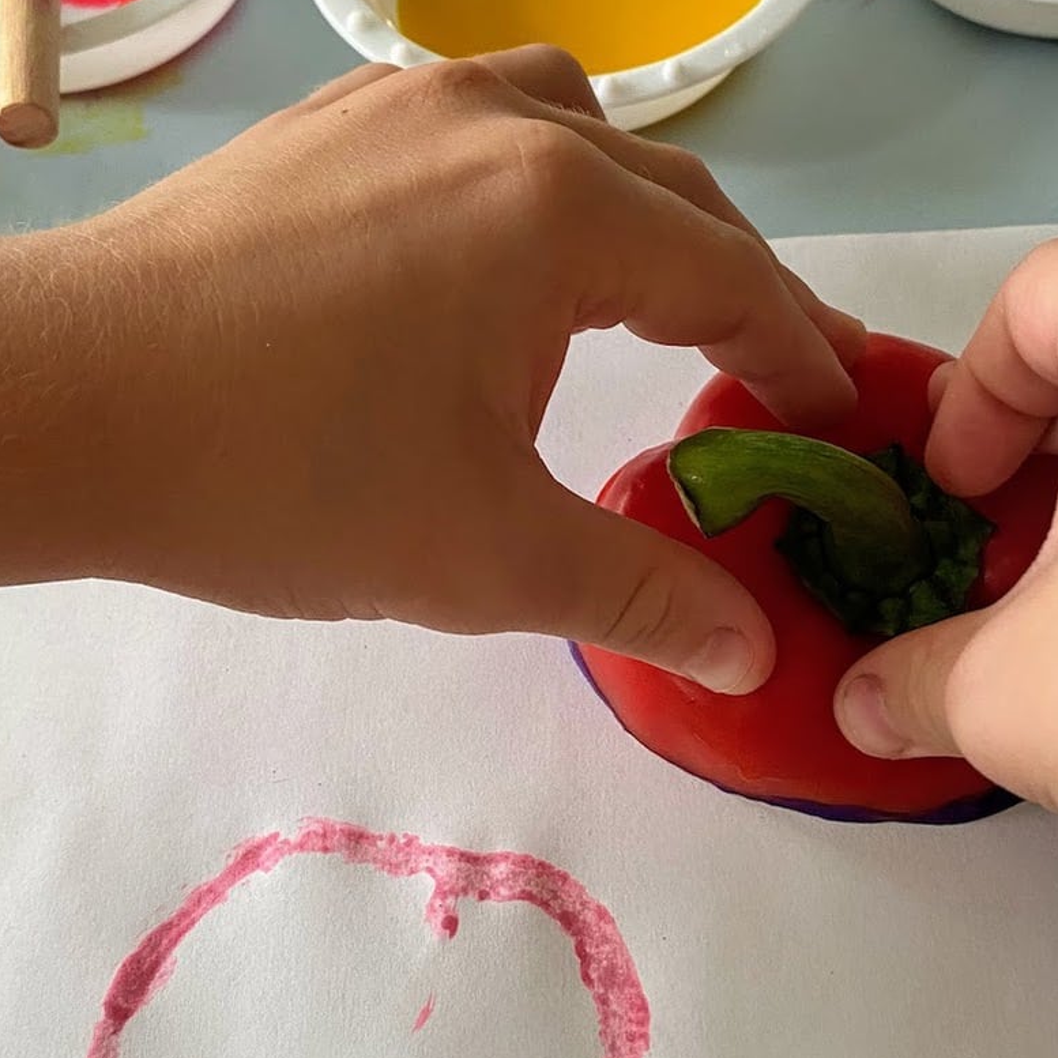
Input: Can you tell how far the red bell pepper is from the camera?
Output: 36.9 cm
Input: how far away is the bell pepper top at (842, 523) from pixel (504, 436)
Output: 6.0 cm
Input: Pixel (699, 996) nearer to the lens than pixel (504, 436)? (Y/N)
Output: N
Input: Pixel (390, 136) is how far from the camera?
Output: 33.9 cm
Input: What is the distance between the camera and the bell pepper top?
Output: 35.1 cm
